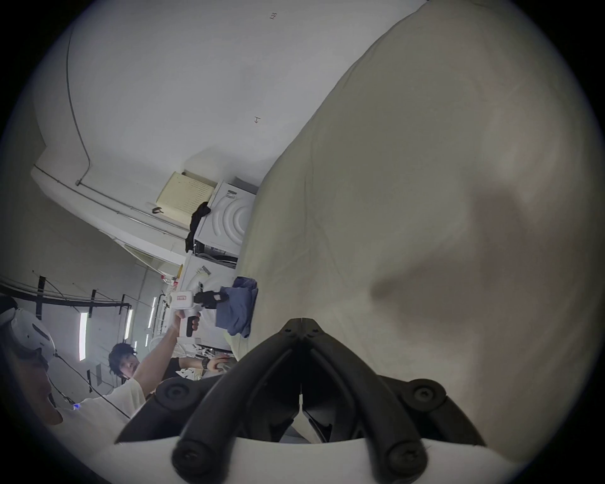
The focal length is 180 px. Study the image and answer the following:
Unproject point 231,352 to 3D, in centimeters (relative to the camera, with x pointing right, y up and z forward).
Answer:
(-45.0, -69.4, 93.7)

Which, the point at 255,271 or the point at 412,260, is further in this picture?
the point at 255,271

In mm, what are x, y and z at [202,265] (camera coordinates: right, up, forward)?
(-659, -153, 1051)

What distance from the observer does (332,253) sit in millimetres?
235

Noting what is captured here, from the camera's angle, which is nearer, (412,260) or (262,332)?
(412,260)

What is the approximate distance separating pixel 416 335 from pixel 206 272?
1.19m

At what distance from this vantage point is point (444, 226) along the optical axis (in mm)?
111

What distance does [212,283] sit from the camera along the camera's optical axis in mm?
1051

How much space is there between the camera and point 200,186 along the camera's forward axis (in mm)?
1402

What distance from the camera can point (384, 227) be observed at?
0.17 m

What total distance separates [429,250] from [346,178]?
18.5 cm

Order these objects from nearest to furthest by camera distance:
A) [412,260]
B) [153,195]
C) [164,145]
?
1. [412,260]
2. [164,145]
3. [153,195]

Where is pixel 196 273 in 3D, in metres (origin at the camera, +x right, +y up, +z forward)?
(-0.684, -0.203, 1.014)

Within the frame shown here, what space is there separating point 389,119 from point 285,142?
40.32 inches

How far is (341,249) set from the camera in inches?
8.73

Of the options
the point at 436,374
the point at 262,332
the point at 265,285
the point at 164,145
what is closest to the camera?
the point at 436,374

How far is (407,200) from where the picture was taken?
0.15 m

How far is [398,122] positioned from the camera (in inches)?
7.33

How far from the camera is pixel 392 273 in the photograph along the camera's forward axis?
0.473 feet

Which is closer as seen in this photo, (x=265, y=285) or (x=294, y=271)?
(x=294, y=271)

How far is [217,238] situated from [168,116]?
1.03m

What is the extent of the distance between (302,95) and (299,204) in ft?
2.58

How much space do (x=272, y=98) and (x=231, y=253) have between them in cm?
102.4
